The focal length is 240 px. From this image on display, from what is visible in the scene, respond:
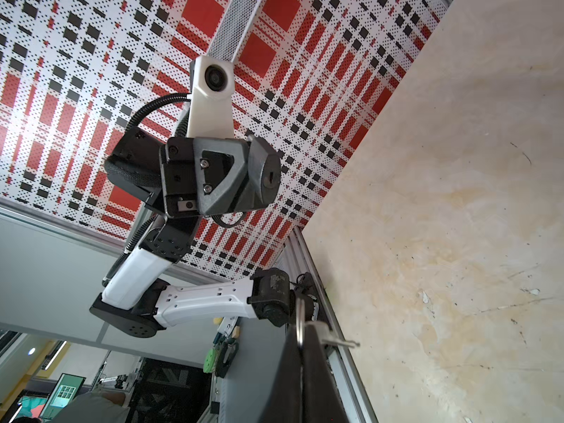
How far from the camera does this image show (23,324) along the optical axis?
31.79 inches

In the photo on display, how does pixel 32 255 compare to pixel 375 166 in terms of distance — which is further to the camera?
pixel 32 255

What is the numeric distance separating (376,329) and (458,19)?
2.094 feet

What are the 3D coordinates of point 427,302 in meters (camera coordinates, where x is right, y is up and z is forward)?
(0.204, -0.119, 0.319)

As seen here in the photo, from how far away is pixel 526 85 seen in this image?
1.022 feet

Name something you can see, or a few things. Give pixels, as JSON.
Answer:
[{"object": "key", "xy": [341, 342]}]

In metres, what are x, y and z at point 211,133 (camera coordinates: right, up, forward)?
(-0.071, 0.075, 0.246)

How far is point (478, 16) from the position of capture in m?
0.445

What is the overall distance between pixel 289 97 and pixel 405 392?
2.062 ft

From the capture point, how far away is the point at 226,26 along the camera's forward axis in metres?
0.526

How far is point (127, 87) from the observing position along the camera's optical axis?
22.90 inches

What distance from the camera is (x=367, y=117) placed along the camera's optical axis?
2.263 feet

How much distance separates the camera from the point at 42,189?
0.649 metres

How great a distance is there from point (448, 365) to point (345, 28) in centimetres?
69.2

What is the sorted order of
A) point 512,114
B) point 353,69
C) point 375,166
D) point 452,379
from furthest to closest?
point 353,69
point 375,166
point 512,114
point 452,379

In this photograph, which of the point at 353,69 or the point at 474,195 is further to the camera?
the point at 353,69

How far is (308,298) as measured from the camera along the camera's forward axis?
49.7 centimetres

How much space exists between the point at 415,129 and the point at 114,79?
0.689m
